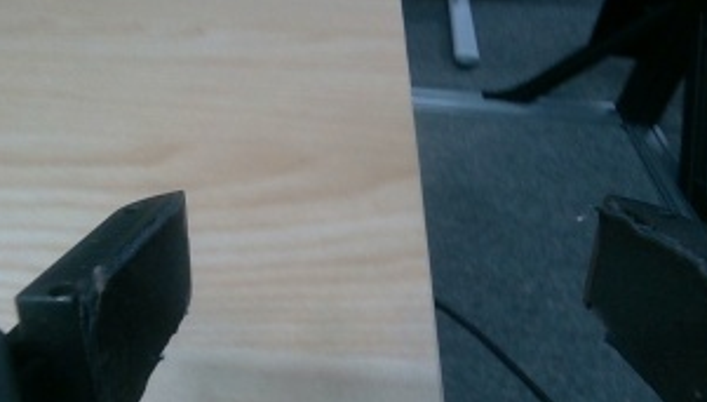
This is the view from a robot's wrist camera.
Prompt: Taking depth into account, what's the distance between pixel (550, 382) and pixel (214, 358)?
A) 30.8 in
B) 59.7 in
Response: A

Prompt: Would you say pixel (318, 144) or pixel (550, 382) is farther from the camera?
A) pixel (318, 144)
B) pixel (550, 382)
Response: B

Prompt: What is the distance between pixel (327, 217) and pixel (99, 17), measured point to point?
A) 7.6 in
B) 35.5 in
C) 12.7 in
D) 21.2 in
Response: A

Prompt: am i right that pixel (203, 335) is further from camera than pixel (327, 217)
A) Yes
B) No
Response: B

Prompt: In the actual world, pixel (318, 144) is how far from pixel (318, 320)?
A) 6.3 in
B) 3.2 in
Response: B

